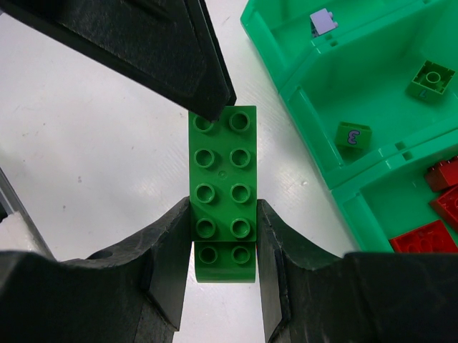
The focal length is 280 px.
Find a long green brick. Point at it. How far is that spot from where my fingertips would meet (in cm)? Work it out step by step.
Where the fingertips would meet: at (224, 204), depth ~ 14.9 cm
Long green brick: at (223, 164), depth ~ 12.0 cm
Forward = object depth - fingertip depth = 12.0 - 14.9 = -2.9 cm
Right of the fingertips ~ 0.1 cm
Down from the fingertips ~ -2.1 cm
Straight-line distance = sqrt(forward**2 + right**2 + down**2) = sqrt((-2.9)**2 + 0.1**2 + (-2.1)**2) = 3.6 cm
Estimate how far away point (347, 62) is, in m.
0.278
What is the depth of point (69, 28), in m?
0.085
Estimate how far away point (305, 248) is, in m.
0.083
